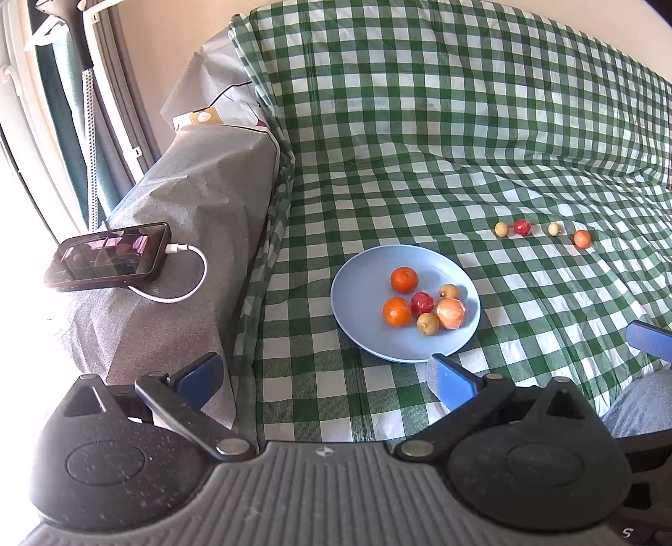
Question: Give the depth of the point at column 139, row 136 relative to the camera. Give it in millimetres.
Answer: 789 mm

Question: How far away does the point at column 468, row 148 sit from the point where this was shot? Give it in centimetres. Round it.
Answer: 66 cm

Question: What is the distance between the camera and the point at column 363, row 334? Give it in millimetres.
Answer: 372 mm

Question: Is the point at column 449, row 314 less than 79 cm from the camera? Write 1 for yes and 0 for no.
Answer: 1

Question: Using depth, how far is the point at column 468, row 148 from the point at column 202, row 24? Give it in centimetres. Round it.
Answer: 82 cm

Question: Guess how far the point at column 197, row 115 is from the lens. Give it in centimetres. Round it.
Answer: 57 cm

